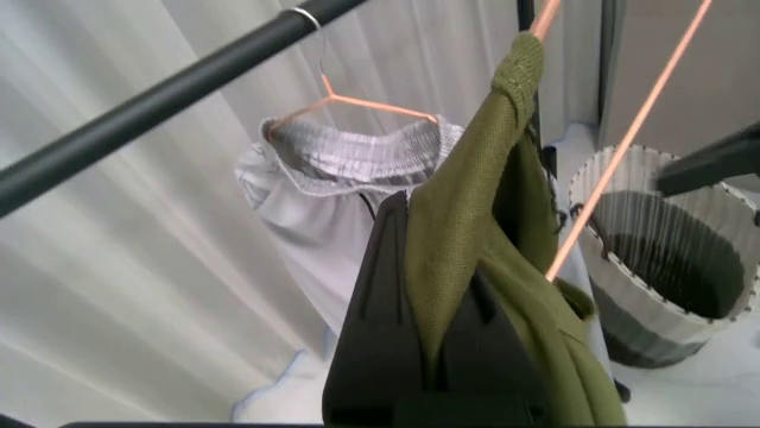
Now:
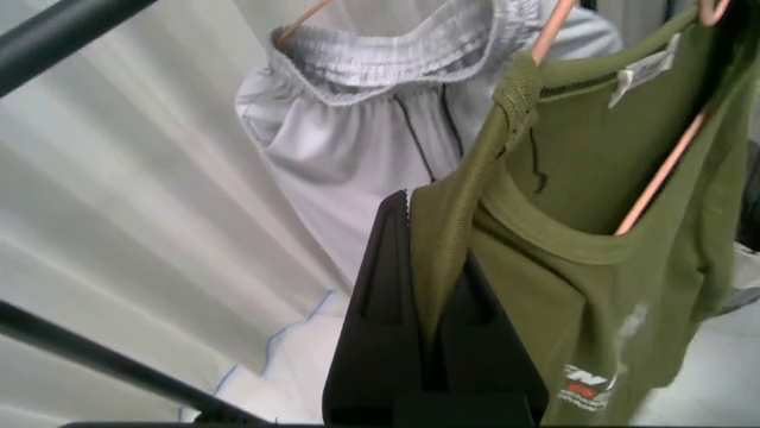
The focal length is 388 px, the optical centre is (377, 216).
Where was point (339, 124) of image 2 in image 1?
[315, 205]
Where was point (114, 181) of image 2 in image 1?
[78, 247]
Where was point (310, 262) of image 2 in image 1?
[279, 322]
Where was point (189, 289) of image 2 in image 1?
[150, 356]
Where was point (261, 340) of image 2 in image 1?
[225, 408]
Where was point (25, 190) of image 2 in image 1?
out of view
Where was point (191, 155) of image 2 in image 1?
[161, 219]
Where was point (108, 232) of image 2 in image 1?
[66, 300]
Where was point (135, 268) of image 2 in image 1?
[93, 336]
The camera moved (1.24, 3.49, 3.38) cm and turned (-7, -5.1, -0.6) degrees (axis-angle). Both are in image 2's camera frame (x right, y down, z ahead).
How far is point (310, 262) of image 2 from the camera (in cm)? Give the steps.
Same point in image 1: (279, 322)
Lens distortion: small
With the camera's turn undone = (279, 322) rotated by (7, 5.1, 0.6) degrees = (316, 270)
Disparity in y = 270 − 262 = 8 px, too small to triangulate
Estimated depth ≈ 130.9 cm
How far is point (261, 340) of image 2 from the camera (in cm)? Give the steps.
Same point in image 1: (225, 408)
Lens distortion: small
With the camera's turn undone = (225, 408) rotated by (7, 5.1, 0.6) degrees = (268, 346)
Disparity in x = 268 − 261 = 7 px, too small to triangulate
Estimated depth ≈ 137.6 cm
